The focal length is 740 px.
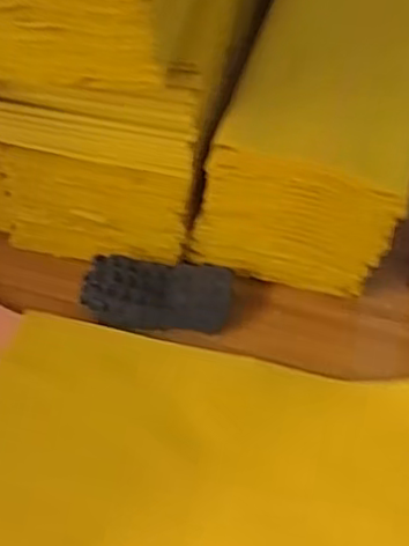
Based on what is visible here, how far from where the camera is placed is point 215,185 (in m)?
0.527

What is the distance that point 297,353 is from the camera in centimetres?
55.1

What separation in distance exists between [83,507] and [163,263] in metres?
0.207

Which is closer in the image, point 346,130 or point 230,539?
point 230,539

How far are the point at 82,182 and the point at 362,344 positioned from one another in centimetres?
24.5

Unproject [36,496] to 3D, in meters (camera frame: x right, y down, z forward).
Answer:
(-0.104, 0.138, 0.439)

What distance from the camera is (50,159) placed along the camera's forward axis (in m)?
0.557

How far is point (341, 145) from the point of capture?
19.86 inches

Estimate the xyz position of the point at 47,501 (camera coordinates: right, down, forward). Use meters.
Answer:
(-0.097, 0.141, 0.438)

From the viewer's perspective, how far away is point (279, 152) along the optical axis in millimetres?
502

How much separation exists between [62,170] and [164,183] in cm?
8.2

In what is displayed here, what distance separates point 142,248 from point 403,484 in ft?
0.875

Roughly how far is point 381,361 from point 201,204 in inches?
6.98

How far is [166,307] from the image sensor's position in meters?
0.547

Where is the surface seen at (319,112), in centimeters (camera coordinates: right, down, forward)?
(7.8, -10.8, 52.1)

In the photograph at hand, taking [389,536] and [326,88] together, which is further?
[326,88]

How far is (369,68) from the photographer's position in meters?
0.547

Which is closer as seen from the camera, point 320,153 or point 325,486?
point 325,486

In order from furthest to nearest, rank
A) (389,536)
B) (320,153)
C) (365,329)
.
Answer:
(365,329) → (320,153) → (389,536)

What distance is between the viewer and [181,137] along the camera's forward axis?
511 mm

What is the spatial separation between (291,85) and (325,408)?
0.229 metres

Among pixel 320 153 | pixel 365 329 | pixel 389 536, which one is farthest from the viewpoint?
pixel 365 329

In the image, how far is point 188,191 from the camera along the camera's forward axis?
54.0cm
